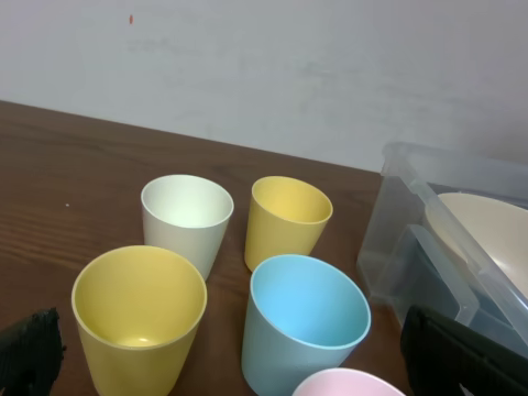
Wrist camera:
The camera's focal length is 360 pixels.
**Question:** fingertips—the yellow cup near <292, 207> distance in inches? Use a full sentence.
**Answer:** The yellow cup near <292, 207> lies roughly 10.7 inches from the fingertips.

**Question:** Based on this wrist cam shot, is the blue cup near <308, 314> left of where the TCP is now?
**Answer:** No.

**Question:** The blue cup near <308, 314>: how far in front of the fingers, along the direction the hand points in inches? Use a full sentence.
**Answer:** Projected onto the approach axis, the distance from the fingertips to the blue cup near <308, 314> comes to 5.3 inches.

